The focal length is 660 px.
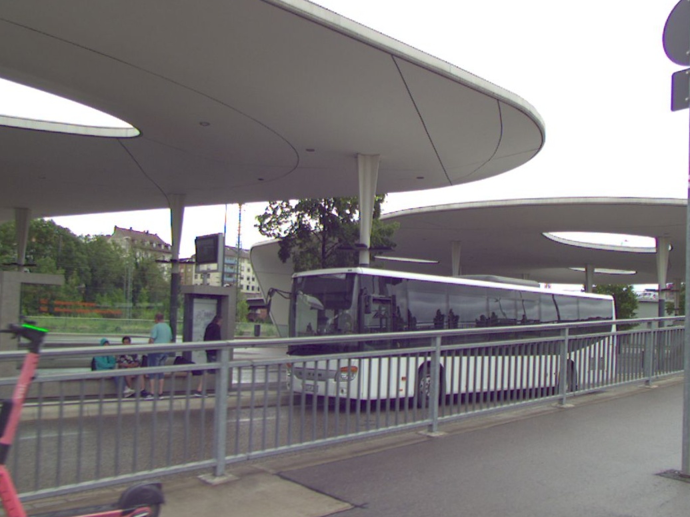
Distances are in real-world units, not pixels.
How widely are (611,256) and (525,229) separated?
677 inches

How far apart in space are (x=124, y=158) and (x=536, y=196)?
1825cm

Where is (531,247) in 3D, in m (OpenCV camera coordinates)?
(12.33, -0.67, 44.36)

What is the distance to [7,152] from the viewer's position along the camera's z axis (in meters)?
22.1

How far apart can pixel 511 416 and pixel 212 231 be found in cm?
809

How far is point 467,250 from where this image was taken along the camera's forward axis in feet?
149

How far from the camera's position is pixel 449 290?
1631cm

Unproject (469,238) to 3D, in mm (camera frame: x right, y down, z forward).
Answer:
(7325, -1094, 39547)

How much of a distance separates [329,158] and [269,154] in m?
1.85

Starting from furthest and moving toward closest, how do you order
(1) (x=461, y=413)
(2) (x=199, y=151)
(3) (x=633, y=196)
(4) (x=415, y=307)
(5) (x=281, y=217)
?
1. (5) (x=281, y=217)
2. (3) (x=633, y=196)
3. (2) (x=199, y=151)
4. (4) (x=415, y=307)
5. (1) (x=461, y=413)

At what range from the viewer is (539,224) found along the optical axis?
33519 mm

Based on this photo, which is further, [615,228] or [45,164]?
[615,228]

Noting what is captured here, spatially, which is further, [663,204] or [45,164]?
[663,204]

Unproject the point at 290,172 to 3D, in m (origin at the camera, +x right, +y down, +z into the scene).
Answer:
(-1.91, -2.85, 23.05)

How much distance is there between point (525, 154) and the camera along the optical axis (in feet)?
72.7

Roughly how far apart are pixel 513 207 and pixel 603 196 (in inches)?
155

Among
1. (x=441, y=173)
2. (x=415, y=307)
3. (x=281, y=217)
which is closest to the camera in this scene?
(x=415, y=307)

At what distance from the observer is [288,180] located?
24.5m

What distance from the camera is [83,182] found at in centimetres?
2564

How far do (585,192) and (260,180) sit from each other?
1530cm

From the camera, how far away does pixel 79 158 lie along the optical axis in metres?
22.7

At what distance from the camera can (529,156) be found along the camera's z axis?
73.9 ft

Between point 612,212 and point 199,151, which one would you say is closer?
point 199,151
